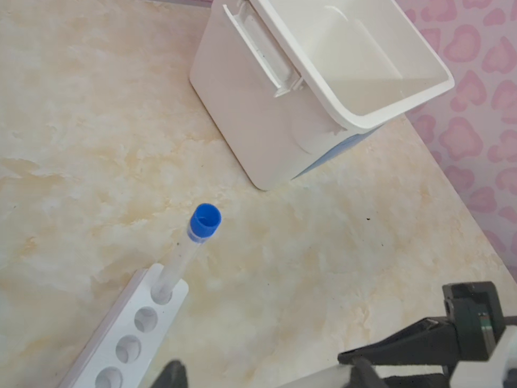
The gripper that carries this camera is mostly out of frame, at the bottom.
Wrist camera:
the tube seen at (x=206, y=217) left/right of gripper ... left
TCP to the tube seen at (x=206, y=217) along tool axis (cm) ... 10.7
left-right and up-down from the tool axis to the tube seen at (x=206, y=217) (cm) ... 3.1 left, then 2.1 down
